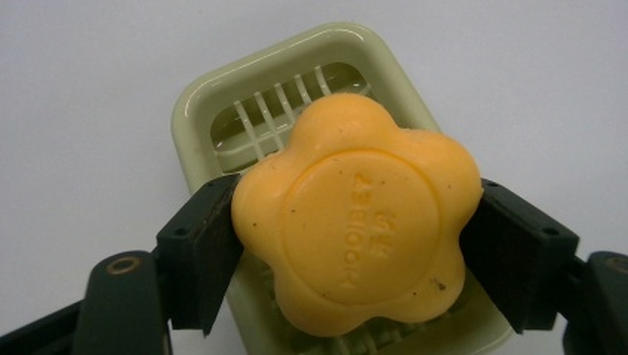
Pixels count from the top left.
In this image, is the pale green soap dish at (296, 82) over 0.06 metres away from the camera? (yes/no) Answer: Yes.
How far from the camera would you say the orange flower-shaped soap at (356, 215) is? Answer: Around 0.068 metres.
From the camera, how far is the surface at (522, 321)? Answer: Around 0.070 metres.
